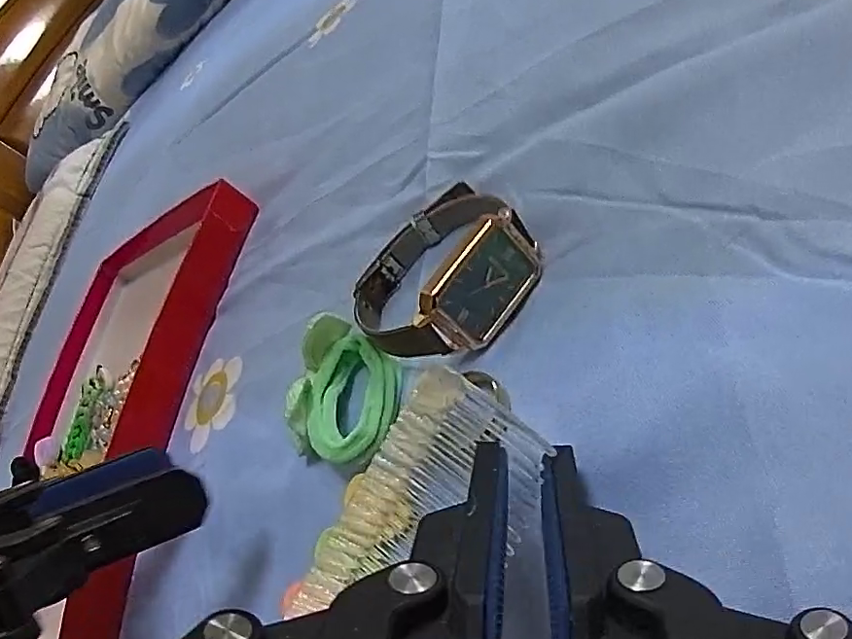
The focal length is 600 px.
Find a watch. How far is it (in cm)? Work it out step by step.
Location: (484, 282)
Edge pixels: (383, 350), (515, 214)
Apparent span = sqrt((515 - 383)^2 + (350 - 214)^2) = 190 px
Actual span: about 5.4 cm
Distance from the camera = focal length * actual span / apparent span = 600 * 5.4 / 190 = 17.1 cm
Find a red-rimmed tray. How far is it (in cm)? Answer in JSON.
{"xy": [165, 330], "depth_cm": 24.9}
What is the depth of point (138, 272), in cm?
38.6
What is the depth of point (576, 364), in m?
0.142
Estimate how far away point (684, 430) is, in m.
0.118
